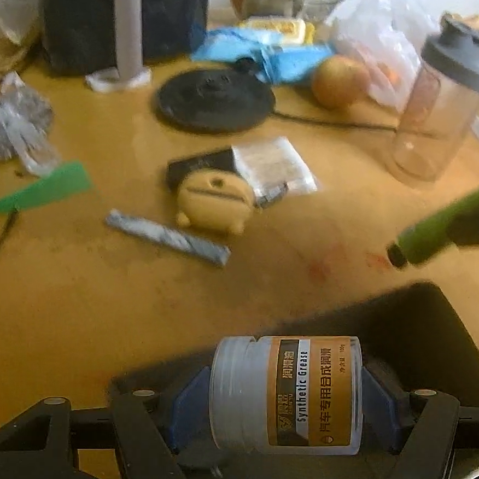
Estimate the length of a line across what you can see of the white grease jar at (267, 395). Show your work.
Physical span: about 4.9 cm
Edge pixels: (209, 395), (360, 395)
Span in the image = 360 - 209 = 151 px
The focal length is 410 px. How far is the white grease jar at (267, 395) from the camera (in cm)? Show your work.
Distance from the camera = focal length * physical span / span in the image = 410 * 4.9 / 151 = 13.3 cm
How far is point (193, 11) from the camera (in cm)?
39.3
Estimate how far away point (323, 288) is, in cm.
32.7
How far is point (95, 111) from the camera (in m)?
0.39
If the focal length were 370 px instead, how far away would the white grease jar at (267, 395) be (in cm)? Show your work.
Distance from the camera = focal length * physical span / span in the image = 370 * 4.9 / 151 = 12.0 cm
